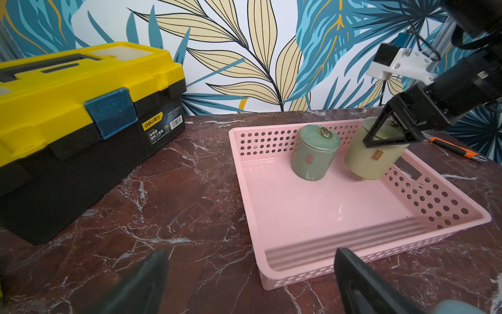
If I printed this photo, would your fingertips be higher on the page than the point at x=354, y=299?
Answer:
Yes.
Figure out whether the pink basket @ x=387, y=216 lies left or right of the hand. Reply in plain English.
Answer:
Aligning the TCP with the pink basket @ x=387, y=216 requires a shift to the right.
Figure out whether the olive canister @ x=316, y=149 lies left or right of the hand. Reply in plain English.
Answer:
Aligning the TCP with the olive canister @ x=316, y=149 requires a shift to the right.
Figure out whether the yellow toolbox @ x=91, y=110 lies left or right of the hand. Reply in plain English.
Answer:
Aligning the TCP with the yellow toolbox @ x=91, y=110 requires a shift to the left.
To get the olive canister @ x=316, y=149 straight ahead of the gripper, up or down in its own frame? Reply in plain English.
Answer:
To aim directly at the olive canister @ x=316, y=149, the end effector must shift, in its own frame, down.
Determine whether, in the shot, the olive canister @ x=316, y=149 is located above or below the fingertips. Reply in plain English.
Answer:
The olive canister @ x=316, y=149 appears above the fingertips in the shot.
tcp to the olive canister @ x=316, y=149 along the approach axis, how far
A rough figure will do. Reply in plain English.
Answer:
Ignoring sideways offset, the olive canister @ x=316, y=149 is ahead of the fingertips along the gripper's axis by 23 cm.
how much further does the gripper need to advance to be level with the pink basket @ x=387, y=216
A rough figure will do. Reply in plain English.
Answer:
Looking down the gripper's axis, the fingertips are behind the pink basket @ x=387, y=216 by 18 cm.
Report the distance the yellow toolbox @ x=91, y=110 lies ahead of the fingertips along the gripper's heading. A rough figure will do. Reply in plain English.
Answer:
The axial distance from the jaws to the yellow toolbox @ x=91, y=110 is 19 cm.
